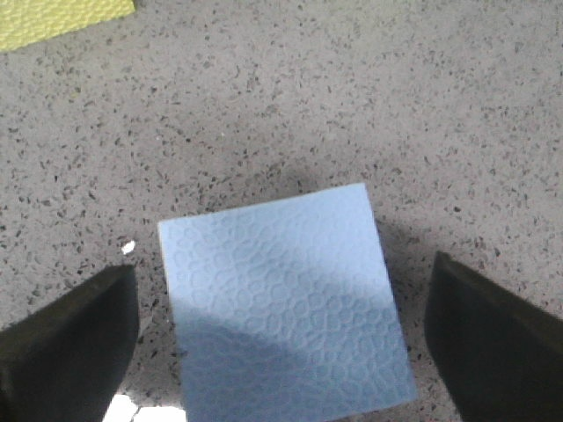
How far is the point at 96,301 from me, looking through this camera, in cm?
8.2 cm

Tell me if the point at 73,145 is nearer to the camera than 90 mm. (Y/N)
N

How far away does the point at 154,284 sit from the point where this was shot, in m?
0.171 m

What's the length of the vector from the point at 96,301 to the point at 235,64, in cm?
13.9 cm

